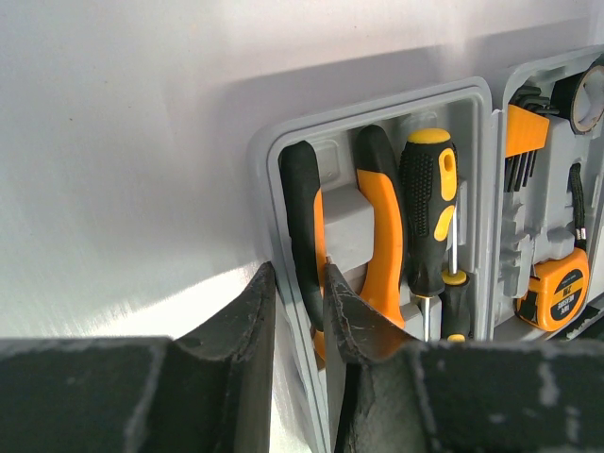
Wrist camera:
the black-and-yellow screwdriver at (428,159) left/right of gripper ... Right
the black-and-yellow screwdriver at (428,159) forward distance from tips along the gripper's axis ... 3.5 centimeters
